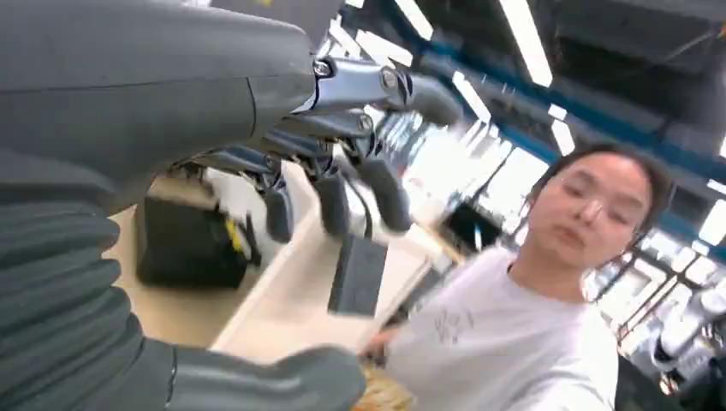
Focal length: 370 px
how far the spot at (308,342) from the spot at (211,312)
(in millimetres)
156

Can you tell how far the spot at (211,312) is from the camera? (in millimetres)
473

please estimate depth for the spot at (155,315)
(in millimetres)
410

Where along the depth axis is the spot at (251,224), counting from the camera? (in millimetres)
592

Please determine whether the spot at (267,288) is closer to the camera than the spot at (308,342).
Yep

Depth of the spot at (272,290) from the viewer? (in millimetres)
329

